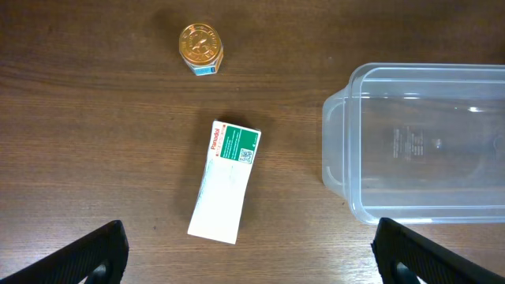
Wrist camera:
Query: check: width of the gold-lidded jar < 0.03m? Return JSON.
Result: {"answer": false}
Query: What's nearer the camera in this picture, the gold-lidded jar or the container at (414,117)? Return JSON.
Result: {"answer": "gold-lidded jar"}
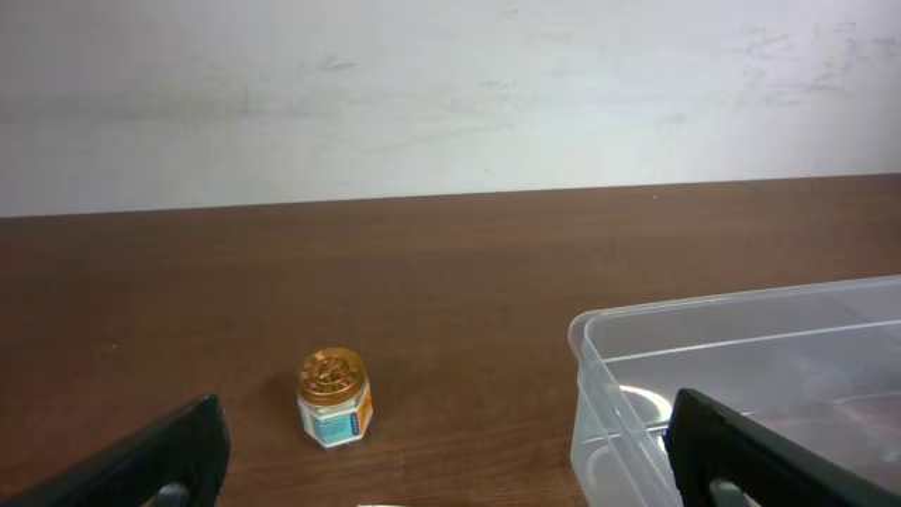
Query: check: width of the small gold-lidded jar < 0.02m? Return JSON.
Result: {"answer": false}
